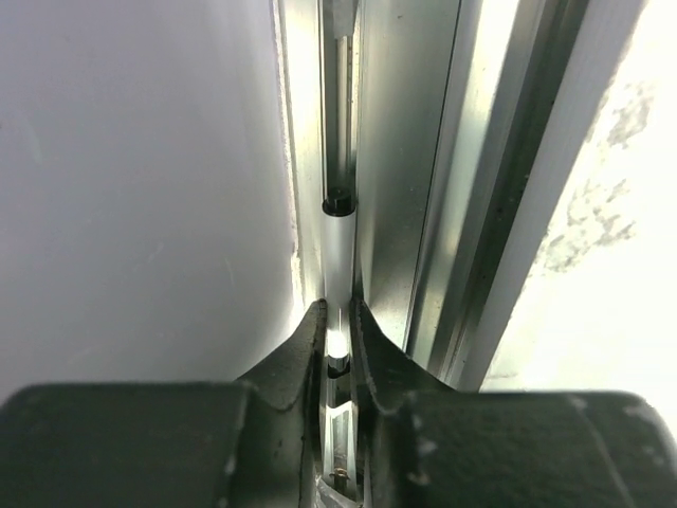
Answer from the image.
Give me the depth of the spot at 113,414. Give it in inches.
Roughly 1.3 inches.

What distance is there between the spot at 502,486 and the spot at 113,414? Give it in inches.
My estimate is 1.2 inches.

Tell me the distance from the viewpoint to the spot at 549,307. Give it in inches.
2.6 inches from the camera.

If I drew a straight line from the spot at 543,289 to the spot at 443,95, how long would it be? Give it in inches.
Just about 1.9 inches.

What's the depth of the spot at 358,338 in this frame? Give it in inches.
Roughly 4.1 inches.

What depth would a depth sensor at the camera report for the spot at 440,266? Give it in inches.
Roughly 3.7 inches.

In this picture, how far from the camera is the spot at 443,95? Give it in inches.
I'd estimate 3.5 inches.

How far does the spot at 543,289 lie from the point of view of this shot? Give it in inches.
Looks like 2.6 inches.

